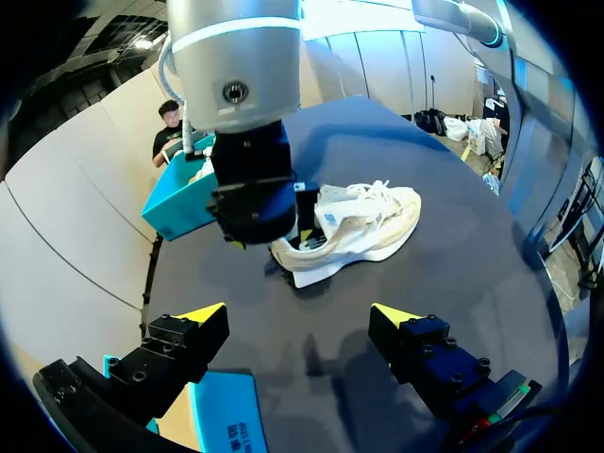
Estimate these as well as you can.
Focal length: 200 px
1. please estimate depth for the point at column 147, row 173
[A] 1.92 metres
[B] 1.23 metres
A
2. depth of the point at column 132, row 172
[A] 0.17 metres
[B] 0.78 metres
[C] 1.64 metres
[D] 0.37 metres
C
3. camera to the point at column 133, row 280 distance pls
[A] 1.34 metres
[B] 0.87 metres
A
